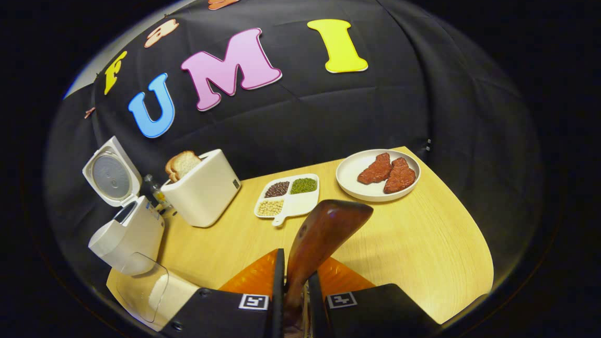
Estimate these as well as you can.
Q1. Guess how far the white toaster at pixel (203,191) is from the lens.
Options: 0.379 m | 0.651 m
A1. 0.379 m

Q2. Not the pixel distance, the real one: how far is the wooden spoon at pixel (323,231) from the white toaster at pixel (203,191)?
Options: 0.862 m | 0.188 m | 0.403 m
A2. 0.403 m

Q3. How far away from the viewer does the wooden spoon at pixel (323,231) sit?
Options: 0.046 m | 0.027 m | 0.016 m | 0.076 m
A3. 0.076 m

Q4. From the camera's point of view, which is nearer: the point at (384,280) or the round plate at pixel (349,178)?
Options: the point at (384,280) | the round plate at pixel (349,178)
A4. the point at (384,280)

